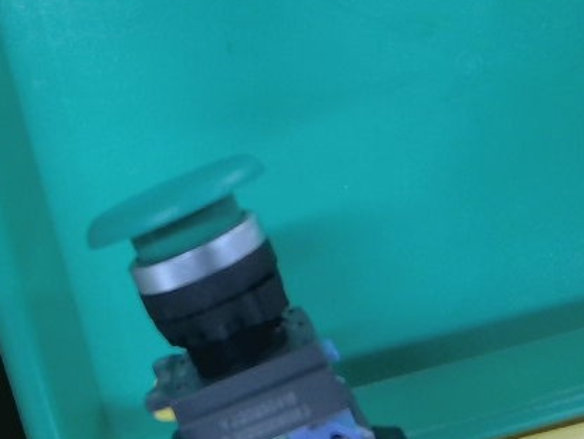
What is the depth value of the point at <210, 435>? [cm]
Roughly 13.6 centimeters
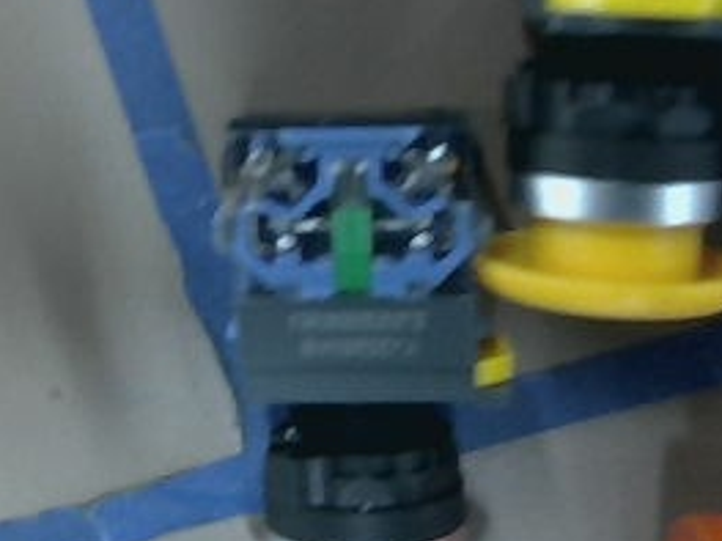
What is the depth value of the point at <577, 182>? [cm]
Roughly 16.8 centimeters
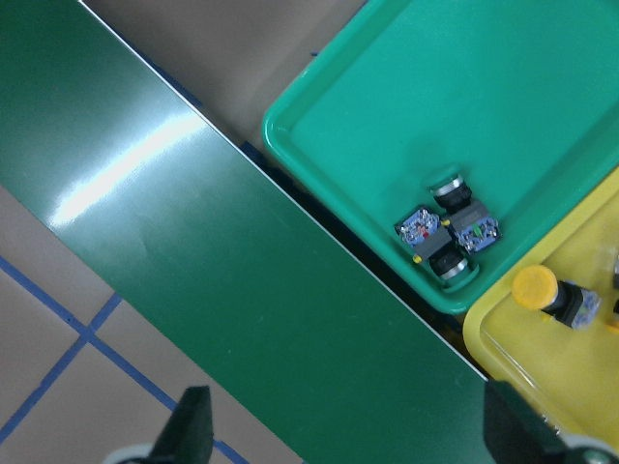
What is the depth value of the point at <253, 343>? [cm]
Roughly 35.7 centimeters
